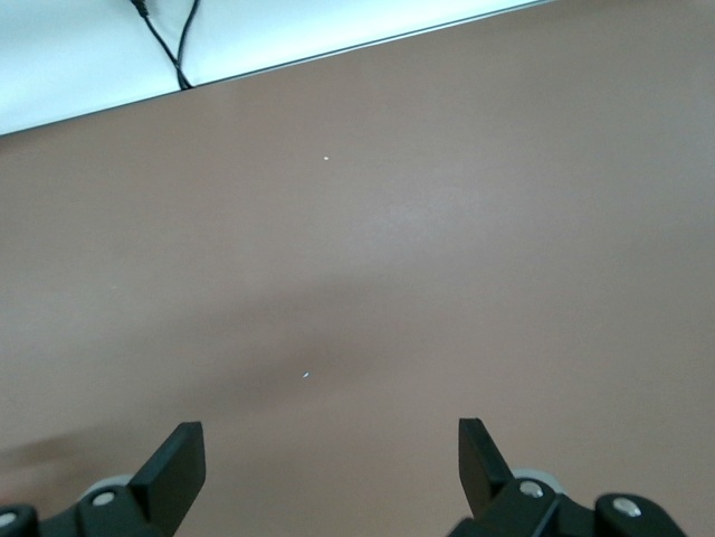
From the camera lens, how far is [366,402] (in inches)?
23.68

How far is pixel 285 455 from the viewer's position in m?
0.605

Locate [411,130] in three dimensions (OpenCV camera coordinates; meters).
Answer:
(0.069, -0.189, 0.584)

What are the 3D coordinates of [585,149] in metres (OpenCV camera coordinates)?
(0.306, -0.164, 0.583)

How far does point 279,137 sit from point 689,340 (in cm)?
63.1

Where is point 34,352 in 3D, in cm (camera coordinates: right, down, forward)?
(-45.9, 11.6, 60.2)

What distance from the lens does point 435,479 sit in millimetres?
605

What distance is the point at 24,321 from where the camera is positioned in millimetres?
600

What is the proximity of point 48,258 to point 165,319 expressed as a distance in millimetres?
184

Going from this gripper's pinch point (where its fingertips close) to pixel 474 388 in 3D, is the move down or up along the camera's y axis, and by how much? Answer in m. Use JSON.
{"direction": "down", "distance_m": 0.105}

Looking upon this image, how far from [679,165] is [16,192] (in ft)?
2.992

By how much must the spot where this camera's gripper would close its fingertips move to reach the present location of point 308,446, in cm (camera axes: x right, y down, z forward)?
(-6.1, 18.8, 44.1)

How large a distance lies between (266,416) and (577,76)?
0.631 metres

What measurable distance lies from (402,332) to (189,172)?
0.365 metres

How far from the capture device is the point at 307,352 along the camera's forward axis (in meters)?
0.599

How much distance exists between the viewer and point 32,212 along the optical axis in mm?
593

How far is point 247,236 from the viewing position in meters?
0.592

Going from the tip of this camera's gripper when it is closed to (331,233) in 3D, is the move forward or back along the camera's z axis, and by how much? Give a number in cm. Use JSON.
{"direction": "forward", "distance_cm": 42.8}

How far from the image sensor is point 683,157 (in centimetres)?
58.2

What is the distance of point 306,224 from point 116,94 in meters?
0.317

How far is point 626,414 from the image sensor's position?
0.599 metres

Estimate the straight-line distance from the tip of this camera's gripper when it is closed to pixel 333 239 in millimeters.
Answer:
441
